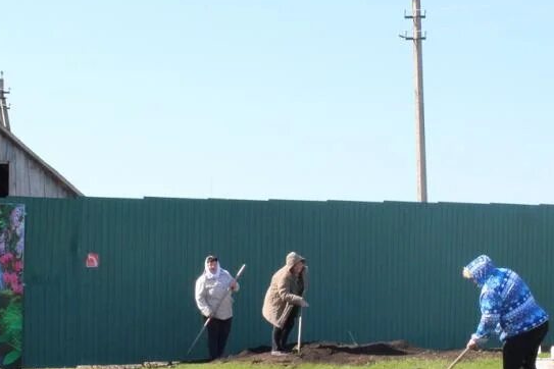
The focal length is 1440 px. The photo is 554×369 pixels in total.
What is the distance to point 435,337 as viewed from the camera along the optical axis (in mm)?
21462

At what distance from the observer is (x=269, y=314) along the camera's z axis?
1900cm

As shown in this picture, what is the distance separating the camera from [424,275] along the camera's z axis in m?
21.5

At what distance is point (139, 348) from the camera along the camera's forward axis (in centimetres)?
1918

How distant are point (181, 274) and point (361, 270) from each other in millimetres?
2961

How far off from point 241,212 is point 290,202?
0.83m

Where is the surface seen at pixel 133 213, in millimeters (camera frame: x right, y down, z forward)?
(-1913, 387, 19136)

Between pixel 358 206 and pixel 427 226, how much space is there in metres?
1.24

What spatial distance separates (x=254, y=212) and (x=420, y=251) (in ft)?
9.40

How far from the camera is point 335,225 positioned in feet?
68.3

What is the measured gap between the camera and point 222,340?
19.1 meters

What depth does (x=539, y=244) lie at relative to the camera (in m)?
22.6

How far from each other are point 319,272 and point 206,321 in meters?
2.17

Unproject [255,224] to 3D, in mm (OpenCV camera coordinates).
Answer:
(-300, 565, 20170)

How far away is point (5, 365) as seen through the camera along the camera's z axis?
17.6 metres

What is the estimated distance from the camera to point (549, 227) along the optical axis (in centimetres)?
2274

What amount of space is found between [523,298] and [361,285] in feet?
27.3

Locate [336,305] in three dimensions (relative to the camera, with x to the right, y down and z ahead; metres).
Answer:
(0.86, 1.75, 20.80)
